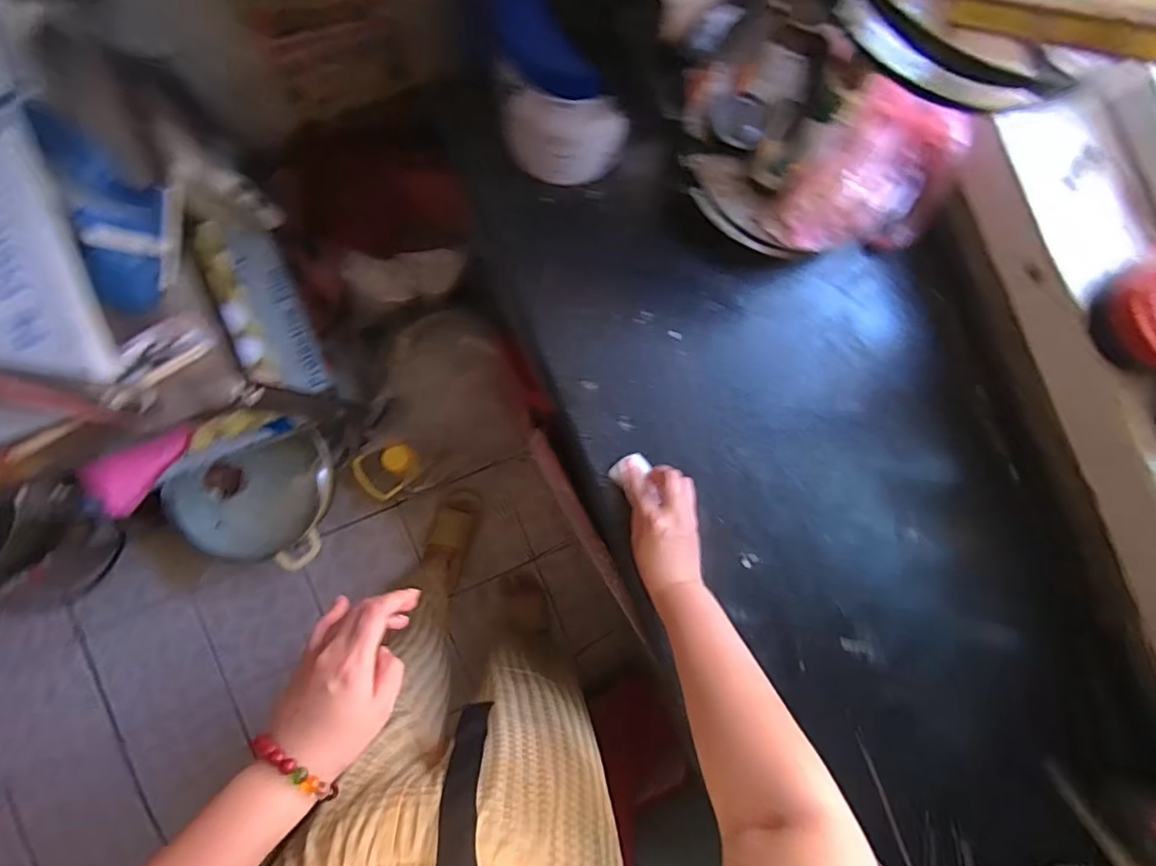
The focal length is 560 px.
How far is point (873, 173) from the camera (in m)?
0.534
